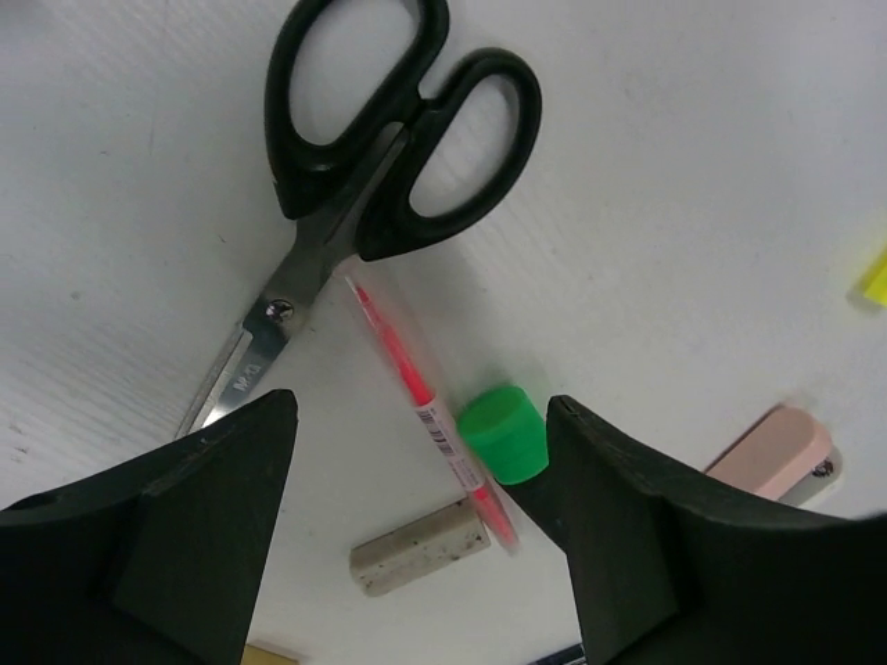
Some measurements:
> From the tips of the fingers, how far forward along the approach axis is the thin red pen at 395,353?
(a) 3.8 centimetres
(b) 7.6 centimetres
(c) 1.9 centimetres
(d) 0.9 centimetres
(c)
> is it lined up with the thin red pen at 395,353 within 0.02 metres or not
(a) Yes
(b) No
(a)
